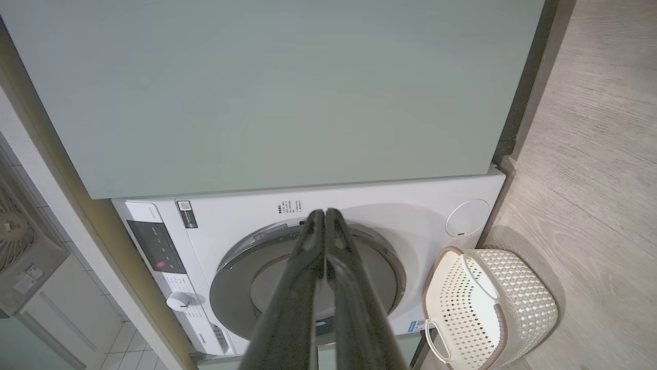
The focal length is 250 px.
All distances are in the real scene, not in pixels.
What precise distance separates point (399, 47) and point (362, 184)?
0.819 ft

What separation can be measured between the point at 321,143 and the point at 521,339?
50.5cm

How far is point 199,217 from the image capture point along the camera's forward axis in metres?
0.48

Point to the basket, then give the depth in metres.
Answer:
(518, 303), 0.439 metres

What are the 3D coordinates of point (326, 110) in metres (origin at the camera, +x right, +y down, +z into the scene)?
(0.002, -0.124, 0.417)

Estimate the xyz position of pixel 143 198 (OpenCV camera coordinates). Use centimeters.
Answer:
(-33.7, 2.5, 45.6)

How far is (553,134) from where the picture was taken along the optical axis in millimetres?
465

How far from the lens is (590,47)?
1.286ft

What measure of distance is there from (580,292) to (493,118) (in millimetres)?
352

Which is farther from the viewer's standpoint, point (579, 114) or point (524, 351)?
point (524, 351)

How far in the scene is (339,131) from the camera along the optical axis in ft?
1.43

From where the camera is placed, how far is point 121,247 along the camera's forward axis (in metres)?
0.51

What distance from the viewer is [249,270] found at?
55.6 cm

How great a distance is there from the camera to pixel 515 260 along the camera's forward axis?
52.6 cm

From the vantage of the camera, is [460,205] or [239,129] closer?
[239,129]

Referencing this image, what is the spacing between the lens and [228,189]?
457 mm

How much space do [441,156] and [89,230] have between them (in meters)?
0.67

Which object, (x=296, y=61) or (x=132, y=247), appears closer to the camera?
(x=296, y=61)

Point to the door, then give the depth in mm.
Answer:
[236, 277], 556 mm
